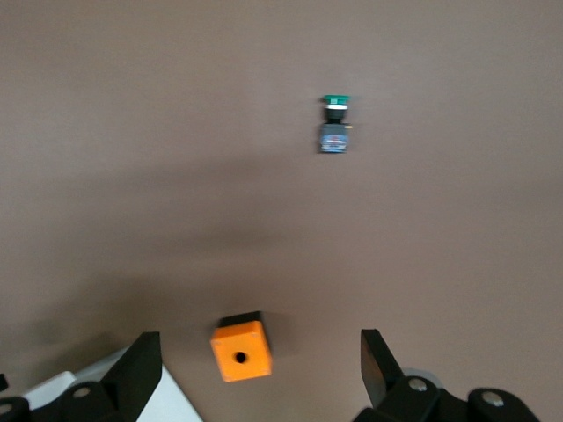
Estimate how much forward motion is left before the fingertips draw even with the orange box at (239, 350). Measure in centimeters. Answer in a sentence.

The forward distance from the fingertips along the approach axis to the orange box at (239, 350) is 33.6cm.

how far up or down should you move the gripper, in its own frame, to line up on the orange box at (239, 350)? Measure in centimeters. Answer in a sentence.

The up/down offset of the orange box at (239, 350) from the tool axis, in the gripper's frame, is 19.2cm down.

